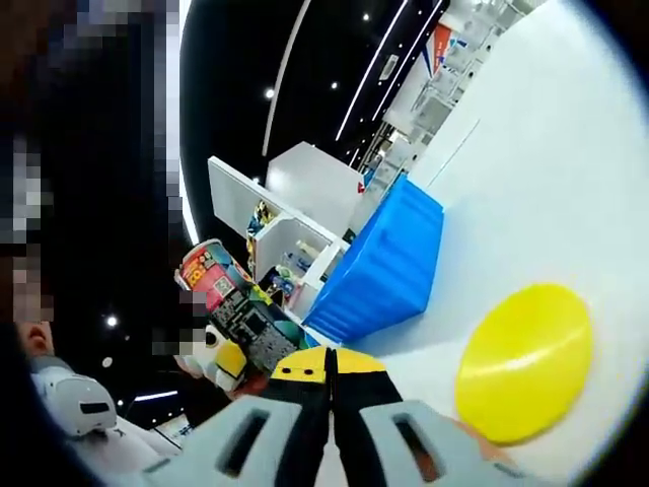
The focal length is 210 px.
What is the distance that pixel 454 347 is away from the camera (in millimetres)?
103

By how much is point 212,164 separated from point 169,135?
52.1 centimetres

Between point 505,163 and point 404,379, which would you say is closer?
point 404,379

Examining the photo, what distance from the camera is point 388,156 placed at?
2406mm

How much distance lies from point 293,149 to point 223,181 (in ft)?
7.791

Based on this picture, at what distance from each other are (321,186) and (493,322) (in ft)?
10.488

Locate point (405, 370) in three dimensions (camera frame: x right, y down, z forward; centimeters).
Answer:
(5.1, 9.3, 13.2)

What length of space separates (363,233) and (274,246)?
1.205 m

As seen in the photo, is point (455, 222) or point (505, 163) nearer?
point (505, 163)

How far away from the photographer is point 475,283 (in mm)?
121

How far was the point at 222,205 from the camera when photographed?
171.6 cm

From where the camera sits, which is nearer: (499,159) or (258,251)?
(499,159)

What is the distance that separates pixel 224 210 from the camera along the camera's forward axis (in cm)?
175.8

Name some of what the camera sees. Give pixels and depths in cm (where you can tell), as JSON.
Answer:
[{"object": "blue box", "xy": [390, 262], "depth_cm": 17.2}, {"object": "white partition", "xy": [293, 193], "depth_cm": 321.1}, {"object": "round yellow lid", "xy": [522, 360]}, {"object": "white table", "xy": [528, 183]}, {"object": "container", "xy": [208, 269], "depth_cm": 16.9}]

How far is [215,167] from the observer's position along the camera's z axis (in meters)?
1.412

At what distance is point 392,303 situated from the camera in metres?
0.173

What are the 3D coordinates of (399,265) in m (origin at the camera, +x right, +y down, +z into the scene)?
(0.054, 0.018, 0.174)

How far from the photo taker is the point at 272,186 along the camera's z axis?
130.84 inches
